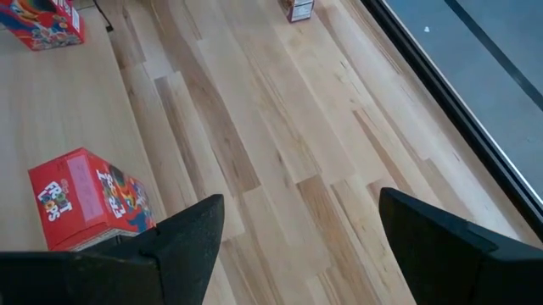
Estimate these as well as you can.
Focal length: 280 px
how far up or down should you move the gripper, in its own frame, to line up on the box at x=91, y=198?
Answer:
down: 50 millimetres
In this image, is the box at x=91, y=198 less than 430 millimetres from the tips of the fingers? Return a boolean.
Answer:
true
